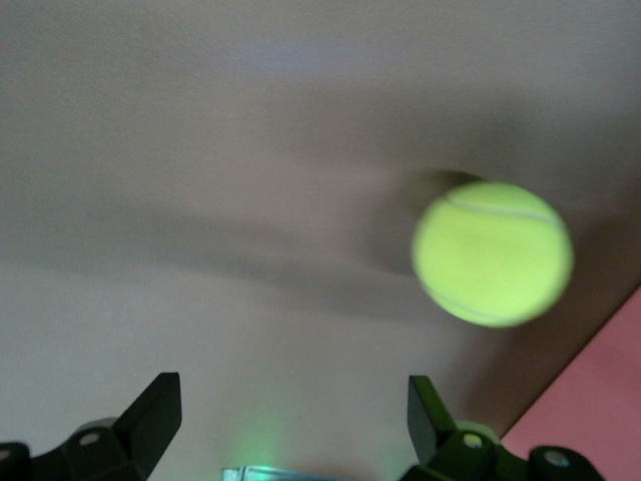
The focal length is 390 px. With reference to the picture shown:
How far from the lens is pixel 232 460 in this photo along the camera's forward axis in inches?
12.14

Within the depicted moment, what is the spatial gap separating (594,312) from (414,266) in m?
0.103

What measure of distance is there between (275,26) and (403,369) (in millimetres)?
199

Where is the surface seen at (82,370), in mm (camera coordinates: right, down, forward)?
(-154, 82, 246)

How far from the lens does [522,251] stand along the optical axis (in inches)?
5.06

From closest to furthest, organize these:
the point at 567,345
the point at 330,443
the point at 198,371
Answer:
the point at 567,345
the point at 198,371
the point at 330,443

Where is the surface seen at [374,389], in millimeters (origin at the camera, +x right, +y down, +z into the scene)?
(33, 96, 253)

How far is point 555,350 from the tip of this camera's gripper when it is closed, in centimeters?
15.6

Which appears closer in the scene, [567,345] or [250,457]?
[567,345]

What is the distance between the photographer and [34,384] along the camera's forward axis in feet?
0.835

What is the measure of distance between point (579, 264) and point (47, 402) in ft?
1.110

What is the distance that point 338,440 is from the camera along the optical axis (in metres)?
0.291

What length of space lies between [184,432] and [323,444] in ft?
0.339

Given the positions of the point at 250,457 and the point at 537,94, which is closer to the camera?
the point at 537,94

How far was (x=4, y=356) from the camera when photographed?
240mm

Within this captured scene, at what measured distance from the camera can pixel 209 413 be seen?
0.272 meters

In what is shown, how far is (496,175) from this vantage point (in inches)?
6.27

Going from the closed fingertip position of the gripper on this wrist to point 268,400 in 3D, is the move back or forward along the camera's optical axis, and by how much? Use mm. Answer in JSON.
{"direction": "forward", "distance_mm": 100}

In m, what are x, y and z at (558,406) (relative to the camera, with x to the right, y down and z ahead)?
(0.142, 0.099, 0.232)

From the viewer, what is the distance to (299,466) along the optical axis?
0.314m

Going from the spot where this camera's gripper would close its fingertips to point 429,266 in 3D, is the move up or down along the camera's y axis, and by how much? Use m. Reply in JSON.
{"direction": "up", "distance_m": 0.051}

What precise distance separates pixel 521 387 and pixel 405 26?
0.223m

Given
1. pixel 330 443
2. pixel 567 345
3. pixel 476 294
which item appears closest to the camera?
pixel 476 294

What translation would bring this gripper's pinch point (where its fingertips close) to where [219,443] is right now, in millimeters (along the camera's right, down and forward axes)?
(-68, 94, 130)

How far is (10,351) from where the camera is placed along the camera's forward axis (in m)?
0.238

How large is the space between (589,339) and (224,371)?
0.217 m

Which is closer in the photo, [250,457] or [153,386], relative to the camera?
[153,386]
